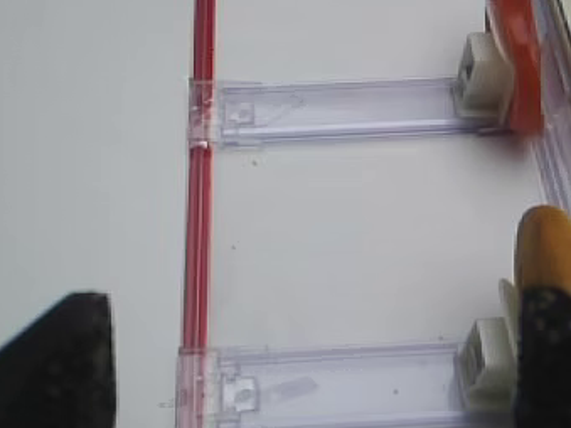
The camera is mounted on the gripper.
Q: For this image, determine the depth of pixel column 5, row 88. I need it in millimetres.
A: 424 millimetres from the camera.
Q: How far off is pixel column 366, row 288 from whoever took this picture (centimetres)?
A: 36 centimetres.
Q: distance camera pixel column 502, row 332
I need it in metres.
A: Around 0.30 metres.
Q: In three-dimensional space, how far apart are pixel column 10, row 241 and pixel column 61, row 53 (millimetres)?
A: My estimate is 112 millimetres.
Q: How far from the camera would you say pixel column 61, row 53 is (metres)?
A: 0.43 metres or so.
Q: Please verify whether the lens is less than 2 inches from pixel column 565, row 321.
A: no
